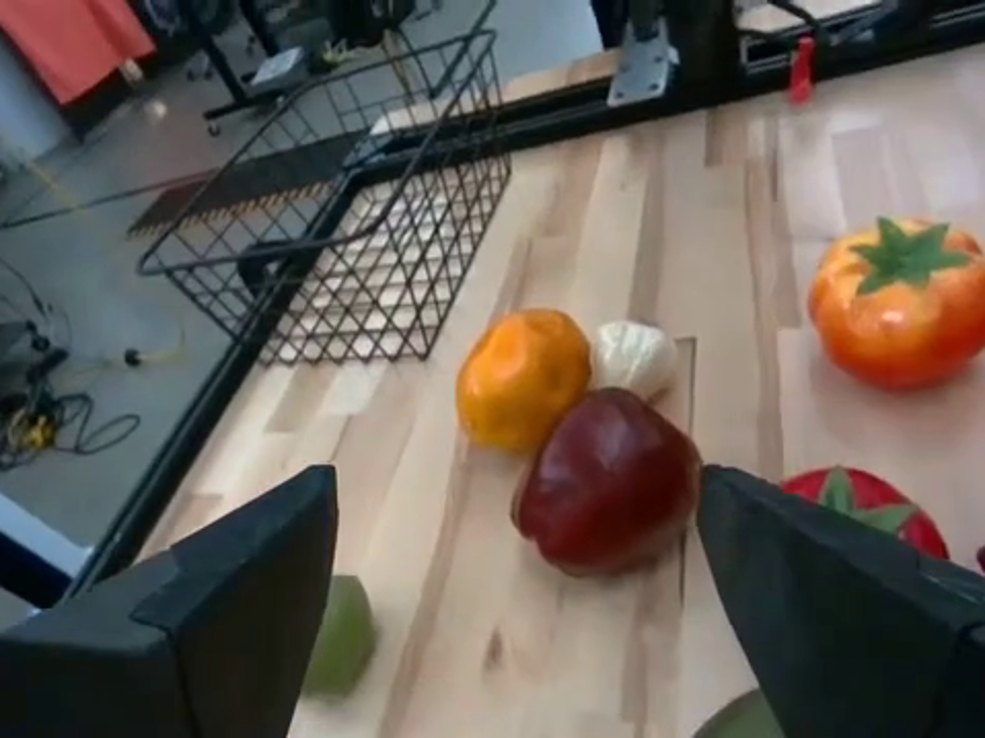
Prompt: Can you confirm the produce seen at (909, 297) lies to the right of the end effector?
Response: yes

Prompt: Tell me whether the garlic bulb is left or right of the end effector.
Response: right

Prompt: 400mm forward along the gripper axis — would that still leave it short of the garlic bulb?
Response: no

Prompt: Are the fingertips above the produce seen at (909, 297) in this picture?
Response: no

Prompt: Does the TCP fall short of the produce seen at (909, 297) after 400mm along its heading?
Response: no

